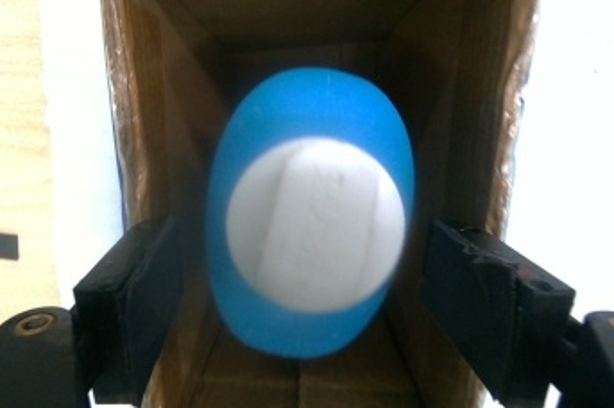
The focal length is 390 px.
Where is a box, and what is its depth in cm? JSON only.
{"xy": [441, 51], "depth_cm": 13.0}
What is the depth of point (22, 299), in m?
0.322
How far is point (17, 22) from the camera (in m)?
0.276
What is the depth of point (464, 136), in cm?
11.0
